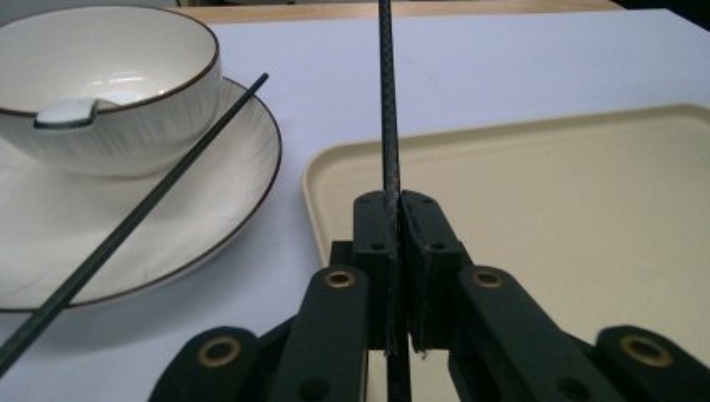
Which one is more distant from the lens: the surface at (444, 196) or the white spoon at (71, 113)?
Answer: The surface at (444, 196)
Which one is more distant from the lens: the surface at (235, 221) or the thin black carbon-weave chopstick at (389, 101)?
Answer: The surface at (235, 221)
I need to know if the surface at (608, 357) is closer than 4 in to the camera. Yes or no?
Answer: Yes
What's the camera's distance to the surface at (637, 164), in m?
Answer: About 0.276 m
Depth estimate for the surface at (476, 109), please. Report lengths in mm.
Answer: About 309 mm
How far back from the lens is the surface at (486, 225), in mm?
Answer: About 224 mm
